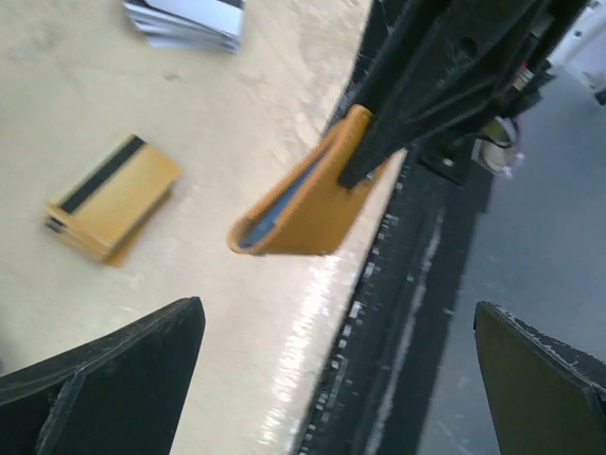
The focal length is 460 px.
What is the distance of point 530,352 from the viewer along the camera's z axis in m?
0.094

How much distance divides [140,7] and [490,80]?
37.8 centimetres

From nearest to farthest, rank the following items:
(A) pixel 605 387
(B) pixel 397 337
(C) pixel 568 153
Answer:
(A) pixel 605 387, (B) pixel 397 337, (C) pixel 568 153

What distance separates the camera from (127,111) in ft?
1.439

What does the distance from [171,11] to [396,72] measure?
354mm

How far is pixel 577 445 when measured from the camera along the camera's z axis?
0.072 meters

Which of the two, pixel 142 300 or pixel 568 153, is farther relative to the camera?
pixel 568 153

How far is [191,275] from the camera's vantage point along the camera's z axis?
0.409m

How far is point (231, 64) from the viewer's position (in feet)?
1.632

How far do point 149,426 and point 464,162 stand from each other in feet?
1.728

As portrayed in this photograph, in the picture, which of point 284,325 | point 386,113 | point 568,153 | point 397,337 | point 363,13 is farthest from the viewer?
point 568,153

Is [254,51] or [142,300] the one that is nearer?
[142,300]

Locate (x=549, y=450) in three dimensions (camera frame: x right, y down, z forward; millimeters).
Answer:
(49, 44, 84)

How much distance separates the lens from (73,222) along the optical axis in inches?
14.25

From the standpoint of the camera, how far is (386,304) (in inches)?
18.21

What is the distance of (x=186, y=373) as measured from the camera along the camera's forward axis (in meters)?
0.138

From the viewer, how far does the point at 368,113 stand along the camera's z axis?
17.9 cm

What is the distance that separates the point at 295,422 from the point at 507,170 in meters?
0.424

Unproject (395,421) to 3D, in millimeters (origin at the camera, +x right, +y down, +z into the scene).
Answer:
(88, 184, 420)

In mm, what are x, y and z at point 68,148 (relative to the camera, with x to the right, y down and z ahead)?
(-195, -66, 410)

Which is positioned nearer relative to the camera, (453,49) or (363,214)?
(453,49)

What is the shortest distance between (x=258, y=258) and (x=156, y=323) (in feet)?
1.037

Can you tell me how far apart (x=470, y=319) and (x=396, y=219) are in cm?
13.9
